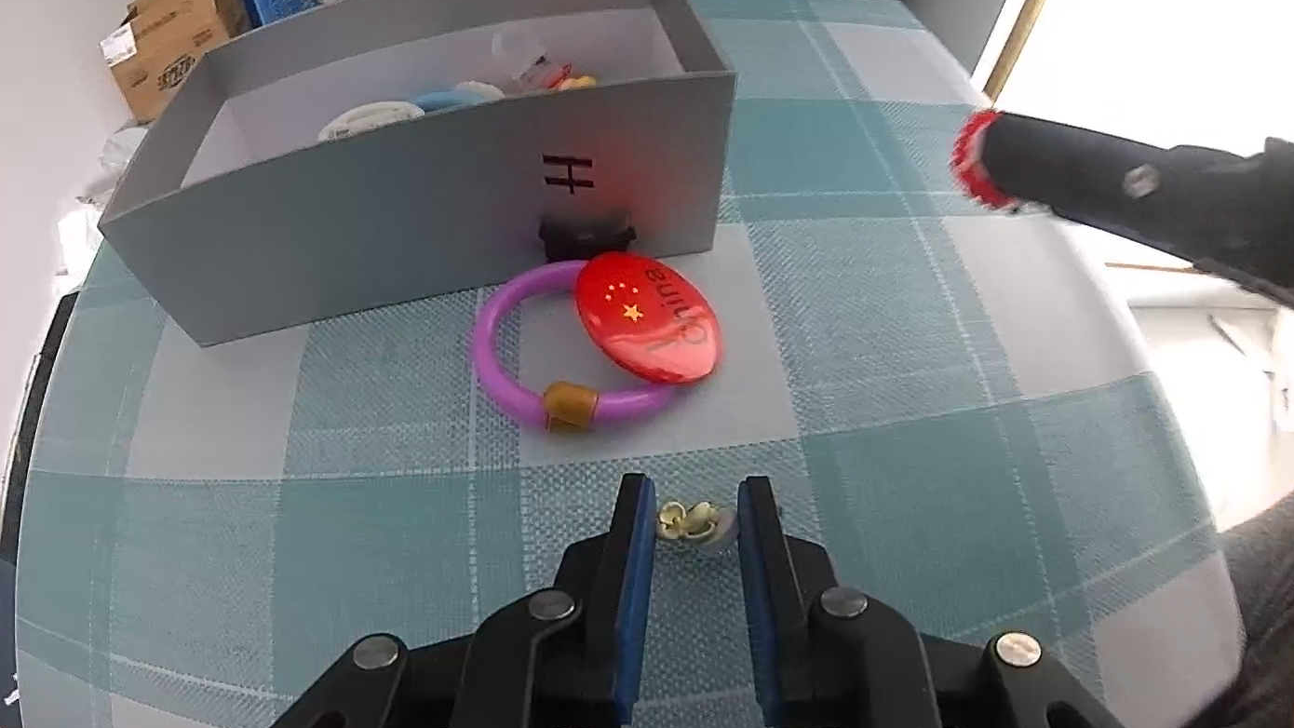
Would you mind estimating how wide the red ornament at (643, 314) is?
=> The true width of the red ornament at (643, 314) is 4.1 cm.
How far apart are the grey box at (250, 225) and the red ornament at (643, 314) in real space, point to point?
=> The estimated distance from the red ornament at (643, 314) to the grey box at (250, 225) is 10.6 cm.
